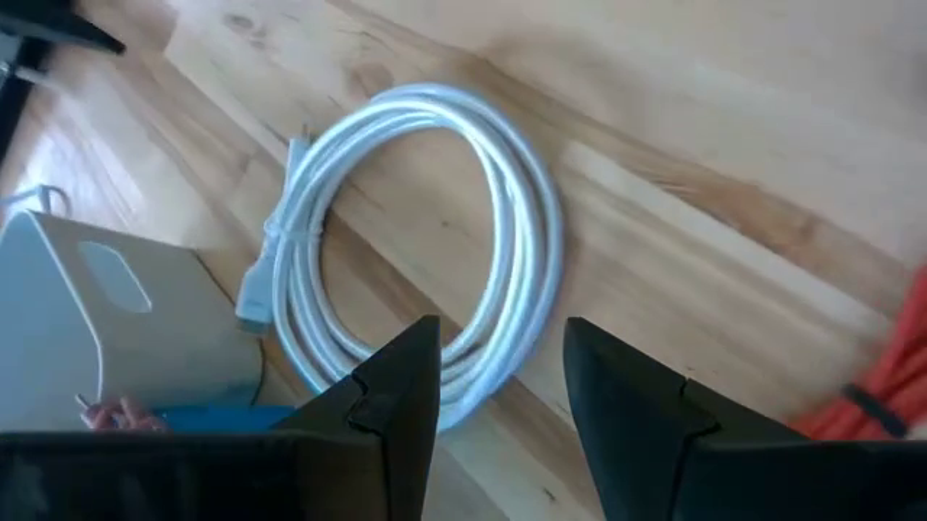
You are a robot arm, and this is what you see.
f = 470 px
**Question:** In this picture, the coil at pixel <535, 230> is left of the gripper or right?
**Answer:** right

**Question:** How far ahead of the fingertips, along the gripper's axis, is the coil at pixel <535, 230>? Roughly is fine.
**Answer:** 0.07 meters

